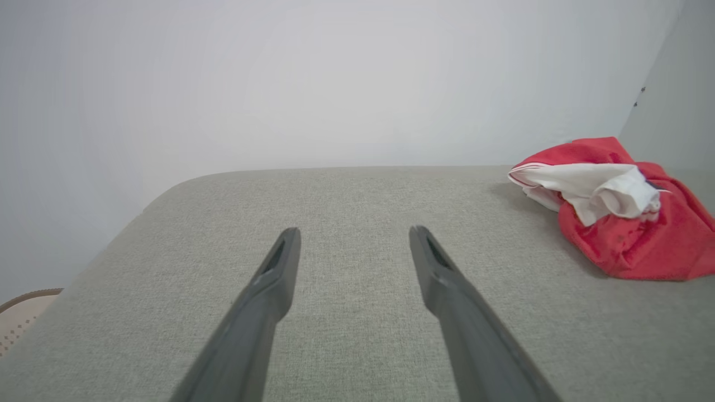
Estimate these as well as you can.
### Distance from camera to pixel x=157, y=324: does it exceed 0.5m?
No

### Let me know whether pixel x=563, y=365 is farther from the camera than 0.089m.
Yes

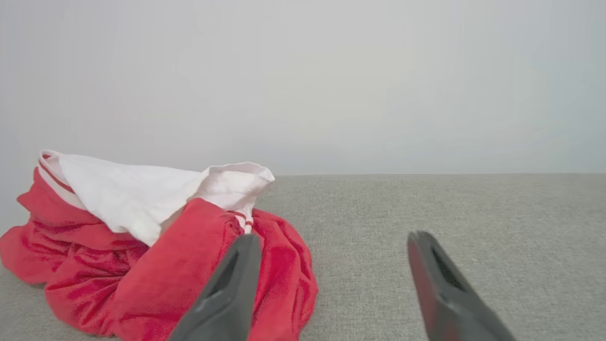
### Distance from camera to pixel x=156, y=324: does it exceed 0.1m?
Yes

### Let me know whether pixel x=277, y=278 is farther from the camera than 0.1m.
Yes

